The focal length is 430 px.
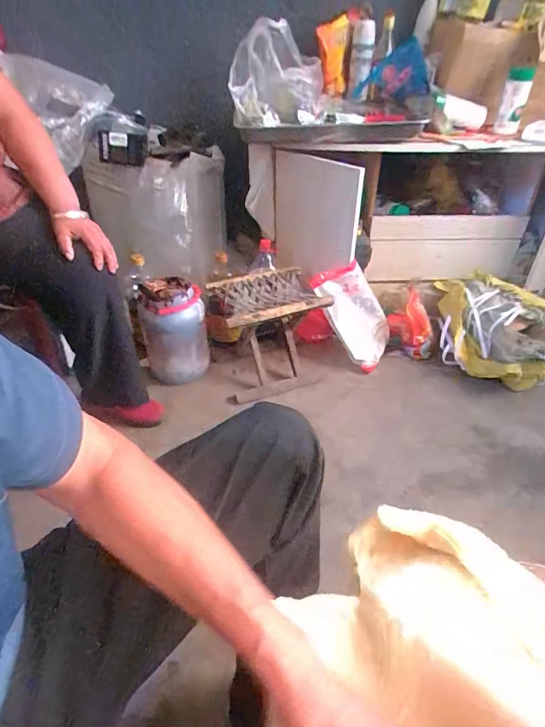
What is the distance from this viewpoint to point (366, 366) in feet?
4.046

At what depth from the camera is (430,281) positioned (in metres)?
1.378

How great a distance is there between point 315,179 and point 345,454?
28.22 inches

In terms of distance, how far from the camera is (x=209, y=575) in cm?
31.5

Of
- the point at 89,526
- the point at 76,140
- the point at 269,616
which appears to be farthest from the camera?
the point at 76,140

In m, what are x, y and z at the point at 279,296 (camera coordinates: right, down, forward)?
(0.019, -0.174, 1.115)

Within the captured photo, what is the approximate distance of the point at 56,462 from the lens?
0.289 meters

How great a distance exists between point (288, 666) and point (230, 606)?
0.176 feet

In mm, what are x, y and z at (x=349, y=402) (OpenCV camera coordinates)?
(199, 101, 1105)

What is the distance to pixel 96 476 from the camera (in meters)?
0.332

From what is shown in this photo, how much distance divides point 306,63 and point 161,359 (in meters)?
0.805

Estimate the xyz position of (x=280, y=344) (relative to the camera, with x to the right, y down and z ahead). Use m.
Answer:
(0.024, -0.056, 1.246)

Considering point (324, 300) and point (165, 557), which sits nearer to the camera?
point (165, 557)

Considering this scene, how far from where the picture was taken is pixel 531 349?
1095 millimetres

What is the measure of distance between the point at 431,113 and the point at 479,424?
33.56 inches

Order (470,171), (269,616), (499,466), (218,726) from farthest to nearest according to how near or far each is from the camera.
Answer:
(470,171)
(499,466)
(218,726)
(269,616)

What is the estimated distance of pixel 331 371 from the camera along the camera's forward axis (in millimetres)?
1255

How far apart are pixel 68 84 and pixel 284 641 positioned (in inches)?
50.46

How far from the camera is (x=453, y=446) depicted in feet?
3.298

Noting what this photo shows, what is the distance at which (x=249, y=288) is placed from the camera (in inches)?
44.30

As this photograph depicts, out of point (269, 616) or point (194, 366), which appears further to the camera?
point (194, 366)

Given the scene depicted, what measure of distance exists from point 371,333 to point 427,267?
1.043ft

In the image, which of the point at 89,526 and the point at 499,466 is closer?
the point at 89,526
